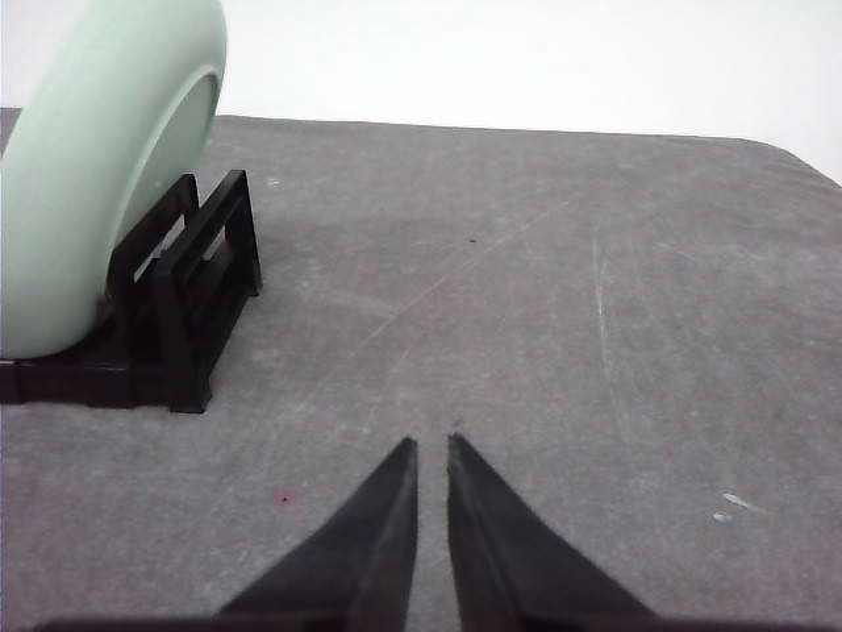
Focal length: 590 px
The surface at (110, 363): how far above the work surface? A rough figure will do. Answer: 1 inch.
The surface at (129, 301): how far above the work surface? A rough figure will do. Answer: 2 inches.
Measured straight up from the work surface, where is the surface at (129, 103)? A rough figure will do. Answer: 6 inches.
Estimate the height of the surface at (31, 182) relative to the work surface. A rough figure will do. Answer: 5 inches.
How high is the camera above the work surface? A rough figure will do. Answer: 8 inches.
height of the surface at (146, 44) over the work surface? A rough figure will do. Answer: 6 inches.
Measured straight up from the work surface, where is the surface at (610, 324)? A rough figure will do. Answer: 0 inches.
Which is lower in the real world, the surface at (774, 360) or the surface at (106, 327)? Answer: The surface at (774, 360).
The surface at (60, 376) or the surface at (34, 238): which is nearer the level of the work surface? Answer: The surface at (60, 376).
